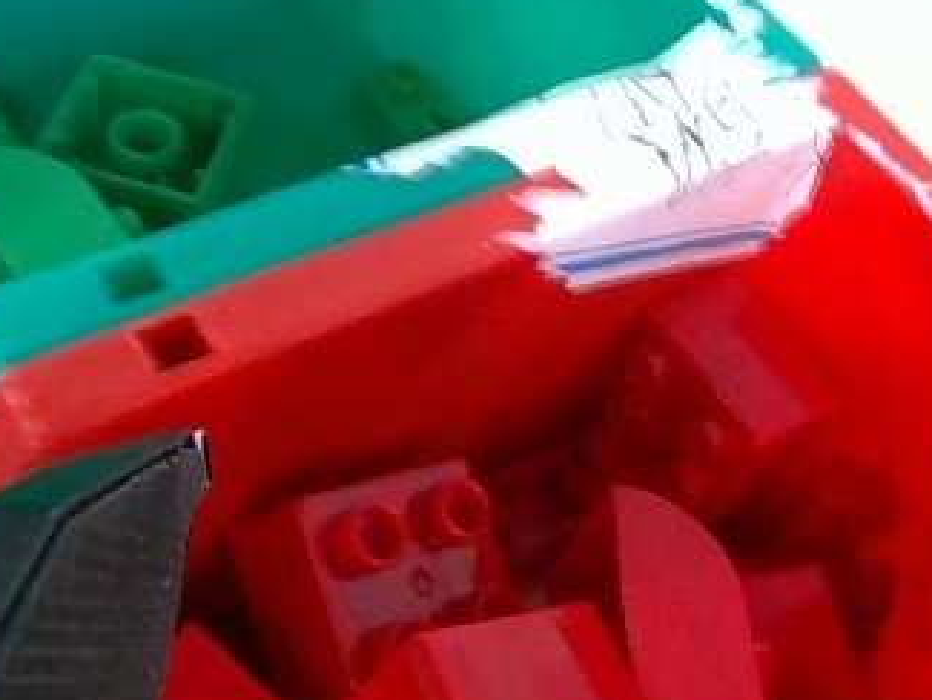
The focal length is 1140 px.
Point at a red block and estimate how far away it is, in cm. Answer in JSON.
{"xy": [348, 569], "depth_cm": 14.7}
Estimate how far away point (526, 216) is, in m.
0.149
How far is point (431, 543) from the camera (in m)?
0.156
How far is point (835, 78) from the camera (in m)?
0.183
